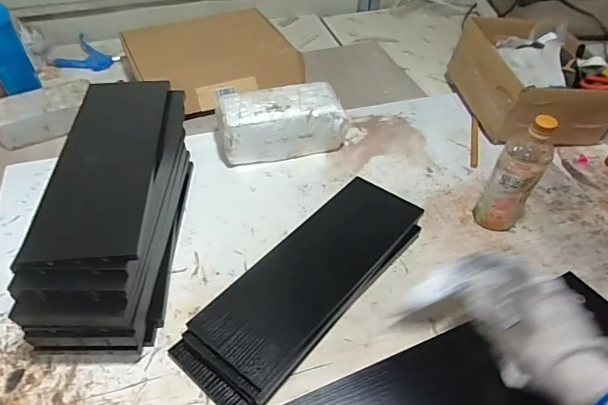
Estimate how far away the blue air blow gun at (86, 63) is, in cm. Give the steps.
Opposite edges: (51, 59), (121, 59)
Real span ≈ 18.2 cm
Apparent span = 121 - 51 = 70 px
Focal length ≈ 410 px
Depth = focal length × real span / apparent span = 410 × 18.2 / 70 = 106.6 cm
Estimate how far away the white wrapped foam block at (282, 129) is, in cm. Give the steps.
Opposite edges: (217, 131), (347, 115)
Real span ≈ 26.1 cm
Apparent span = √((347 - 217)² + (131 - 115)²) = 131 px
Depth = focal length × real span / apparent span = 410 × 26.1 / 131 = 81.7 cm
